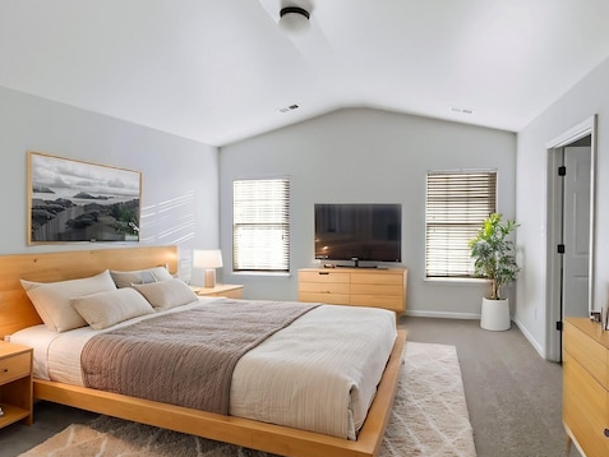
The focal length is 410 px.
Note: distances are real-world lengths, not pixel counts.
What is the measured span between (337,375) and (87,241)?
3.05 metres

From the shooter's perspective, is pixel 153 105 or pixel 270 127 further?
pixel 270 127

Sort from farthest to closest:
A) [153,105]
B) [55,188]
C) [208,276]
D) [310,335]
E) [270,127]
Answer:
1. [270,127]
2. [208,276]
3. [153,105]
4. [55,188]
5. [310,335]

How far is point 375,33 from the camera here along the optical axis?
3.42 meters

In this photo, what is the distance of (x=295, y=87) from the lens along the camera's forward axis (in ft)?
16.1

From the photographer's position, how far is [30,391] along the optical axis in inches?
111

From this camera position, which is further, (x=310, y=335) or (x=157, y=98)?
(x=157, y=98)

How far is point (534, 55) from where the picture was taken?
3124 mm

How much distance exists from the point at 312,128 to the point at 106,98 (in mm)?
3019

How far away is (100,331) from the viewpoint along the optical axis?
3.04 m

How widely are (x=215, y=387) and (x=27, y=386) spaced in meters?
1.47

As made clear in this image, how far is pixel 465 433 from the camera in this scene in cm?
251

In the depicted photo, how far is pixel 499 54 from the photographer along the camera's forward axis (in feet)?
10.6

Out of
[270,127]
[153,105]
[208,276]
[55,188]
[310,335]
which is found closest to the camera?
[310,335]

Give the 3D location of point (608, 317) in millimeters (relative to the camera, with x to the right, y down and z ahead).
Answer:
(1782, 521, 2293)

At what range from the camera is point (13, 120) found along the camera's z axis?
340 centimetres

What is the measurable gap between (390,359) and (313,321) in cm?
67

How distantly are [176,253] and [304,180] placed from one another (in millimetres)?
2176

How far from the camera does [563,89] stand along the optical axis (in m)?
3.62

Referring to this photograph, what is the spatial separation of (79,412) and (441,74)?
4213 millimetres

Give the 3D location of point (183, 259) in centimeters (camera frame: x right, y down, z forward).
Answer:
(-159, 43, 551)

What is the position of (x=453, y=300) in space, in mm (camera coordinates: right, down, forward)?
(2109, 1022, 5634)

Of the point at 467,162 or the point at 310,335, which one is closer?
the point at 310,335
